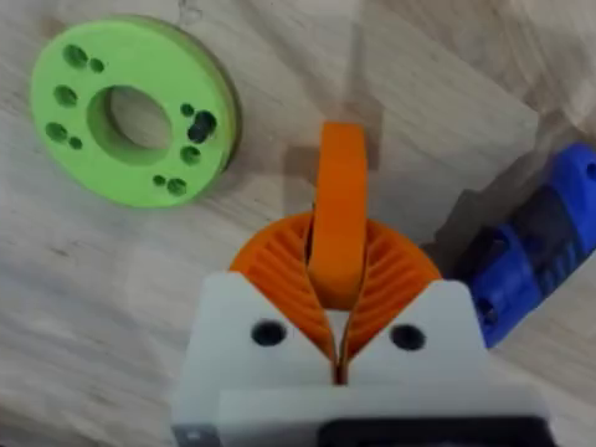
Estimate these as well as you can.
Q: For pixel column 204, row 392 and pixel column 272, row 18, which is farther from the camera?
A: Pixel column 272, row 18.
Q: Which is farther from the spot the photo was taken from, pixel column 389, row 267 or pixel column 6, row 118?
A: Pixel column 6, row 118.
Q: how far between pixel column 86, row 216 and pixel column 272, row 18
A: 5.9in.
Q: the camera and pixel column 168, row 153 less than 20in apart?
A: Yes.
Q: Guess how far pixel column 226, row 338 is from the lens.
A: 5.4in.
